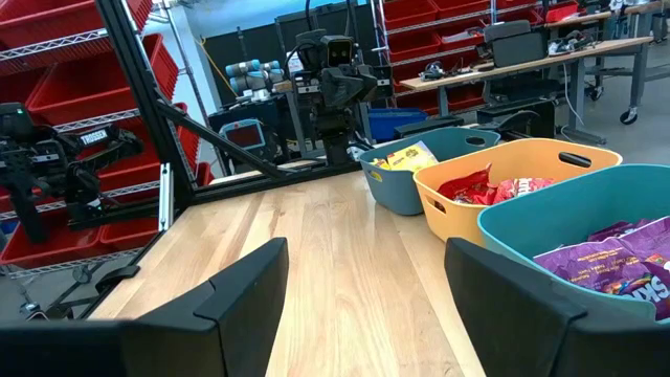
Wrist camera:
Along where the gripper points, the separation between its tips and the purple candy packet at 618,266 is 11.6 centimeters.
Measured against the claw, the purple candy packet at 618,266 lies right.
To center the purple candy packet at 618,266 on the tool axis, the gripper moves 19.3 centimeters to the right and 8.2 centimeters down.
